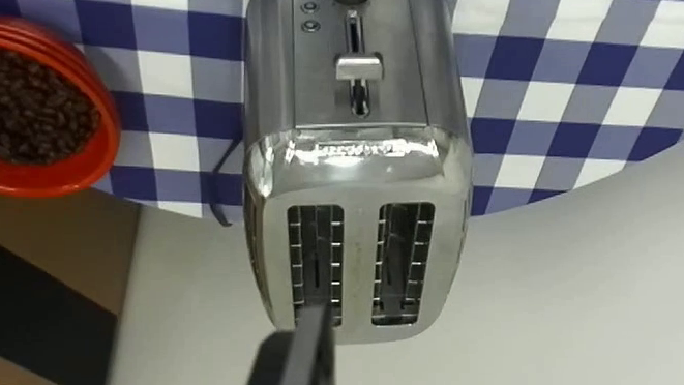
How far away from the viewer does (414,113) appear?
46.0 centimetres

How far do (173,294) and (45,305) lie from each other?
0.181 metres

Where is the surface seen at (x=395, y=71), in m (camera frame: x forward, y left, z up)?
(0.480, -0.034, 0.075)

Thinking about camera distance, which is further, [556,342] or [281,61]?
[556,342]

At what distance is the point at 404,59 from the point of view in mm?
488

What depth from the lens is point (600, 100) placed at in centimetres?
65.3

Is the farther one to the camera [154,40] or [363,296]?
[154,40]

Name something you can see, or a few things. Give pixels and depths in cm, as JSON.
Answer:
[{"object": "track", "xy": [353, 32], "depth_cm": 50.2}]

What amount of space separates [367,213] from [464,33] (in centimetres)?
20.5

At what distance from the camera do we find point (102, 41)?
604mm

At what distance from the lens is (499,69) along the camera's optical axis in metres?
0.627

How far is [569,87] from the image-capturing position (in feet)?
2.103

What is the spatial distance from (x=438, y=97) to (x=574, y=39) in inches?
7.74

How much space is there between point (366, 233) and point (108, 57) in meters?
0.269

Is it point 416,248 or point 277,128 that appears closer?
point 277,128

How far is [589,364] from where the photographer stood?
2.423 feet

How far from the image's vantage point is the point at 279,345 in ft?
0.458

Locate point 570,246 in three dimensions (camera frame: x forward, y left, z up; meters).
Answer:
(0.820, -0.252, -0.060)
